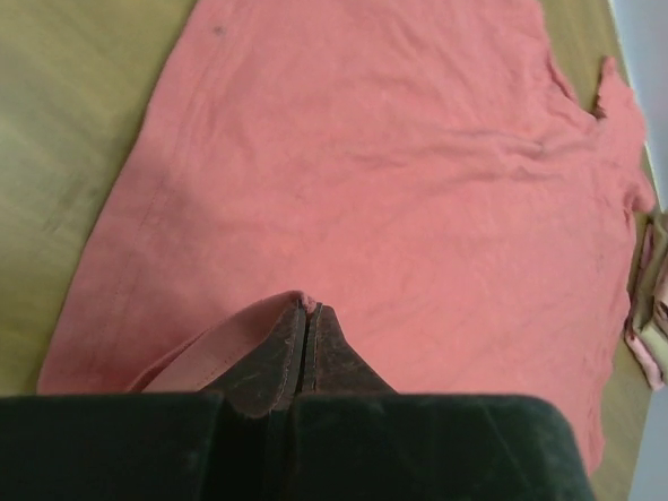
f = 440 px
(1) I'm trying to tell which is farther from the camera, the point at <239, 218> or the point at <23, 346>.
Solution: the point at <239, 218>
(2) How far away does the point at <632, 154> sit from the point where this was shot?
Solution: 59.7 cm
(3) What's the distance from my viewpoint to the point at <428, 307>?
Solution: 30.4 cm
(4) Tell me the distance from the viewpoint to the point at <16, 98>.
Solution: 14.5 cm
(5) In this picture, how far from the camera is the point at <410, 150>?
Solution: 28.2 cm
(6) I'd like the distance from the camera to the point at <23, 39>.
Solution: 14.5 cm
